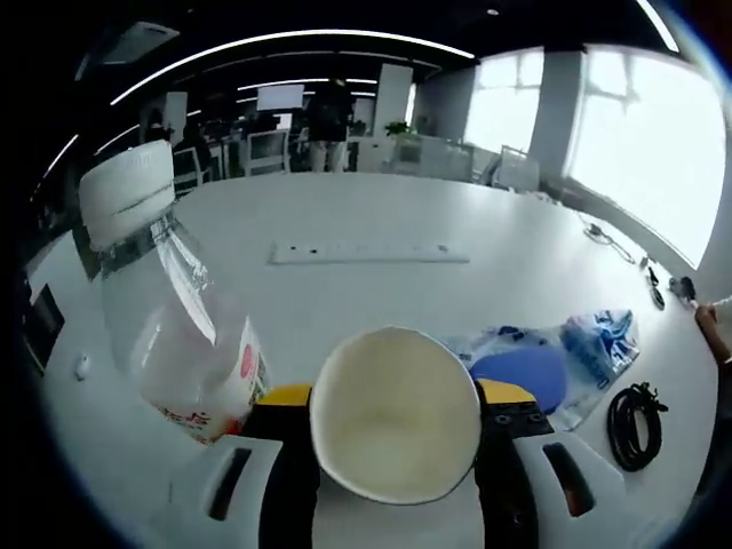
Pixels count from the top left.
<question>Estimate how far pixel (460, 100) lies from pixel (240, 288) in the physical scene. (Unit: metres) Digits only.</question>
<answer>5.03</answer>
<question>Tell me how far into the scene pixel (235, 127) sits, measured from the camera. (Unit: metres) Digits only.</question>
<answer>2.18</answer>
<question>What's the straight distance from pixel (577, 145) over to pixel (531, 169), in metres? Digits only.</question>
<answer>0.85</answer>
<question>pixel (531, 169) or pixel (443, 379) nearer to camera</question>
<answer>pixel (443, 379)</answer>
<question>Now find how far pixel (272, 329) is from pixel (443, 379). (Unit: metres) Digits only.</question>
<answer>0.18</answer>
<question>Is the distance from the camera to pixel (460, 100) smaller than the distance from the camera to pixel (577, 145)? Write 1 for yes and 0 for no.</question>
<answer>0</answer>
